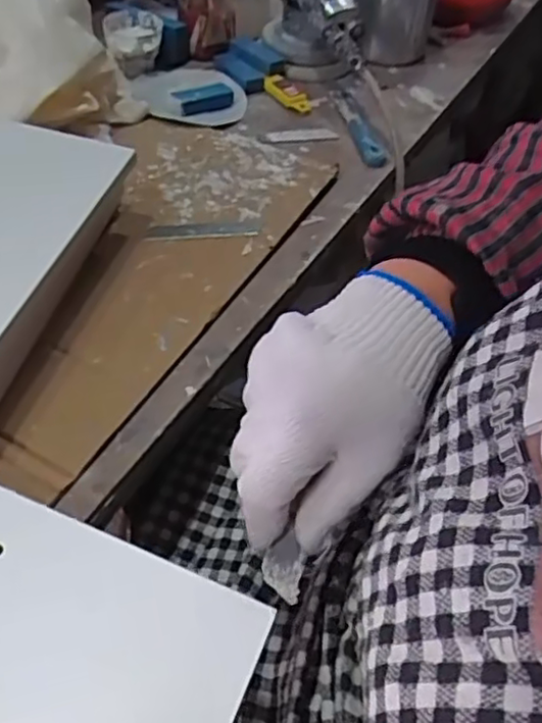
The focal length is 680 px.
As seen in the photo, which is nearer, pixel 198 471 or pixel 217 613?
pixel 217 613

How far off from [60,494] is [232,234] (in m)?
0.268

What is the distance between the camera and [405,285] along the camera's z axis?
1.055 feet

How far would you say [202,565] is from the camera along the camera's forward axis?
47.0cm

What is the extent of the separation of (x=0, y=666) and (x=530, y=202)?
32.0 centimetres

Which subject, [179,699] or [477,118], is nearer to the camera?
[179,699]

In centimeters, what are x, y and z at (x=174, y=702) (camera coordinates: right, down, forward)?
(-3.9, 13.6, 26.7)

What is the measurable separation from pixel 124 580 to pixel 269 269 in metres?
0.316

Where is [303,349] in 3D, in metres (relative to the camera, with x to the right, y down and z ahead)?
(0.015, -0.006, 0.314)

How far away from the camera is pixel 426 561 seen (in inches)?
9.40

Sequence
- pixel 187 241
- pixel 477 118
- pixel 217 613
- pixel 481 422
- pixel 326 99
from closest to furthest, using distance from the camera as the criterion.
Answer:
pixel 481 422 → pixel 217 613 → pixel 187 241 → pixel 326 99 → pixel 477 118

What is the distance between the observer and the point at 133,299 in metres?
0.513

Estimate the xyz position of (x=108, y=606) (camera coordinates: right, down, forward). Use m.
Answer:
(-0.070, 0.105, 0.289)

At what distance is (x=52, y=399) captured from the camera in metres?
0.442

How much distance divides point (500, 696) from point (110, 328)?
1.216 feet

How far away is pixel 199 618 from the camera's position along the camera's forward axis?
0.946 feet

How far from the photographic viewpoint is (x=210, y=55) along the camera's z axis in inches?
30.42

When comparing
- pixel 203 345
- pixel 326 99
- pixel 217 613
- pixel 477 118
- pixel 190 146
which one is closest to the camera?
pixel 217 613

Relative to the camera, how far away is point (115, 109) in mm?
673

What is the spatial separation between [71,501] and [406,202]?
254 millimetres

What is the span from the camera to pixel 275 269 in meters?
0.554

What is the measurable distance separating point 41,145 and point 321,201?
245 mm

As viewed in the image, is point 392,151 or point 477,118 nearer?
point 392,151
